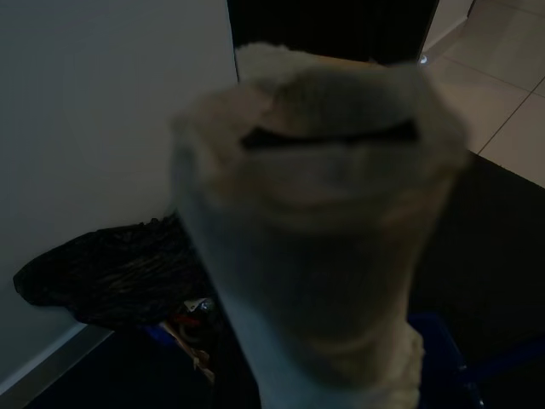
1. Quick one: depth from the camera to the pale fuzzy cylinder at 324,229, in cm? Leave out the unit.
6.9
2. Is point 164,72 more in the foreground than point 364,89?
Nope
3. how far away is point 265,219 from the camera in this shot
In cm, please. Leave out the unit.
6.9
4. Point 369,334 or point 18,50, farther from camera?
point 18,50
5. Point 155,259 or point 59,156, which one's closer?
point 59,156
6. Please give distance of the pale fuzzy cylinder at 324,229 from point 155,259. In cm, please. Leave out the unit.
42.2
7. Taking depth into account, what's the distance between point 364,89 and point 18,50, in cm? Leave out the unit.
30.5
